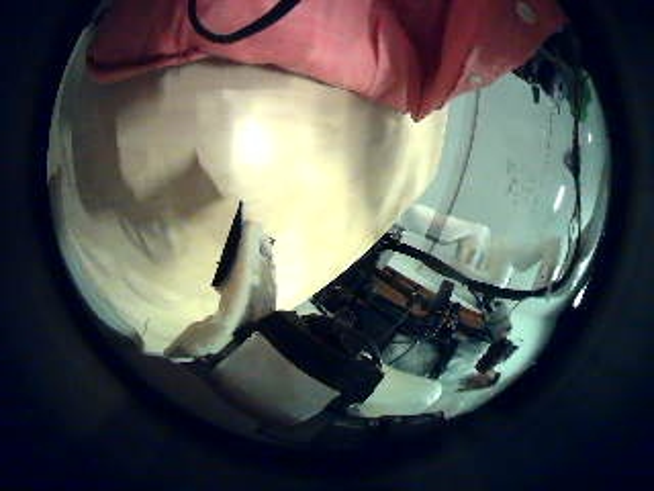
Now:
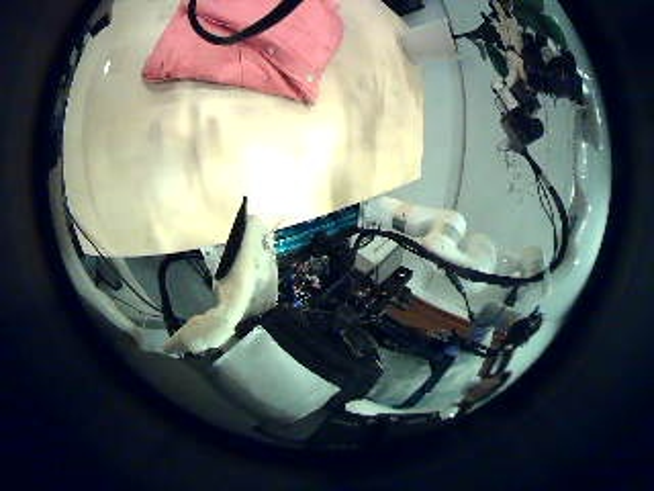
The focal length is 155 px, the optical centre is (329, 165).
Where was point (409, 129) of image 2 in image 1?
[440, 132]
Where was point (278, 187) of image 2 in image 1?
[349, 234]
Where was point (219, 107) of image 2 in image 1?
[272, 131]
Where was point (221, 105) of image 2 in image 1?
[277, 125]
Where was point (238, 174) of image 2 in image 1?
[306, 243]
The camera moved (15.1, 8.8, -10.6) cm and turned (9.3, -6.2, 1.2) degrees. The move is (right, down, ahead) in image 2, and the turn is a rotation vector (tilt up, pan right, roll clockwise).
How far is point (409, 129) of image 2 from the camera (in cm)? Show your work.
Same point in image 1: (440, 132)
Lens distortion: too large to triangulate
Estimated depth ≈ 58.2 cm
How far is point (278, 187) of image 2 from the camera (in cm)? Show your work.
Same point in image 1: (349, 234)
Lens distortion: small
Without the rotation = (349, 234) rotated by (-9.3, 6.2, -1.2) degrees = (371, 268)
Disparity in x = 371 - 278 = 93 px
Pixels from centre = 371 - 329 = 42 px
Depth = (focal length * move right - pixels from centre * move ahead) / disparity = (155 * 15.1 - 42 * (-10.6)) / 93 = (2340.5 - (-445.2)) / 93 = 2785.7 / 93 = 30.0 cm
